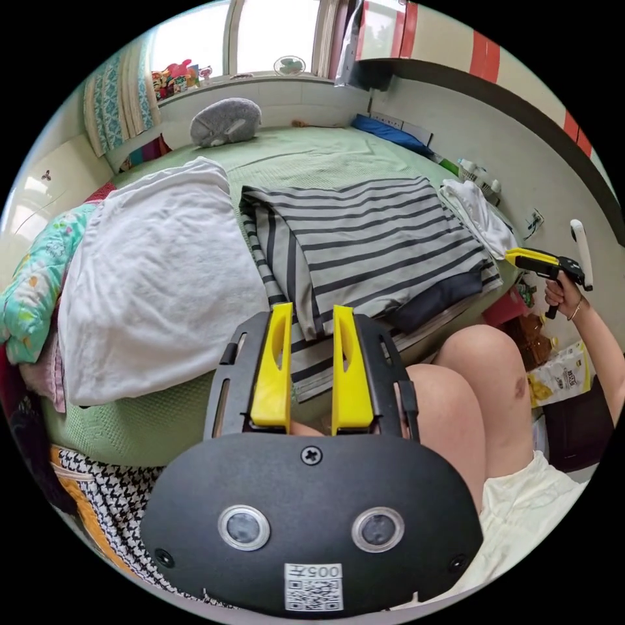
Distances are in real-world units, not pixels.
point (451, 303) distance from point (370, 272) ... 0.159 m.
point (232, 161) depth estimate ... 0.452 m.
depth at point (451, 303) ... 0.262 m.
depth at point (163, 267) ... 0.154 m.
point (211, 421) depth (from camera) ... 0.059 m.
